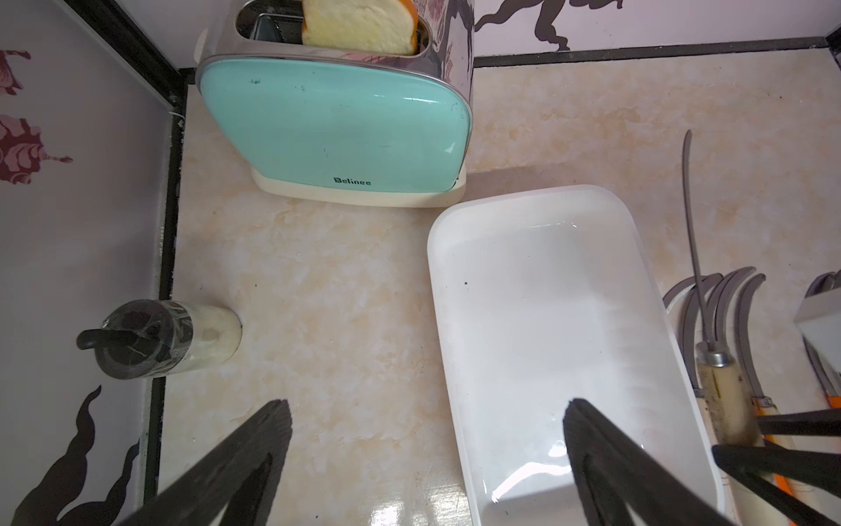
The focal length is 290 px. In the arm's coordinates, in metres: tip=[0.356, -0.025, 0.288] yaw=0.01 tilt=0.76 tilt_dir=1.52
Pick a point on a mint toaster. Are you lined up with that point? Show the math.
Mint toaster: at (348, 126)
Spot straight below the gripper: (411, 364)
Error right in the image ≈ -0.058 m
Error up in the image ≈ 0.193 m
Image right, in the arm's axes = (cos(yaw), sin(yaw)) = (cos(0.01), sin(0.01)) = (1.000, 0.010)
Image up, in the arm's axes = (-sin(yaw), cos(yaw)) = (-0.010, 1.000)
Move = error right · image right + error up · image up = -0.058 · (1.000, 0.010) + 0.193 · (-0.010, 1.000) = (-0.060, 0.192) m
New position = tip + move = (0.356, -0.025) + (-0.060, 0.192) = (0.296, 0.167) m
Length of the move = √((-0.060)² + 0.192²) = 0.201 m
Lined up (within 0.02 m)? 0.201 ≥ 0.02, so no
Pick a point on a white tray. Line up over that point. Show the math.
White tray: at (553, 325)
Spot straight below the gripper: (411, 364)
Error right in the image ≈ 0.180 m
Error up in the image ≈ 0.042 m
Image right, in the arm's axes = (cos(yaw), sin(yaw)) = (cos(0.01), sin(0.01)) = (1.000, 0.010)
Image up, in the arm's axes = (-sin(yaw), cos(yaw)) = (-0.010, 1.000)
Move = error right · image right + error up · image up = 0.180 · (1.000, 0.010) + 0.042 · (-0.010, 1.000) = (0.180, 0.044) m
New position = tip + move = (0.356, -0.025) + (0.180, 0.044) = (0.536, 0.019) m
Length of the move = √(0.180² + 0.044²) = 0.185 m
Lined up to begin with (within 0.02 m)? 0.185 ≥ 0.02, so no
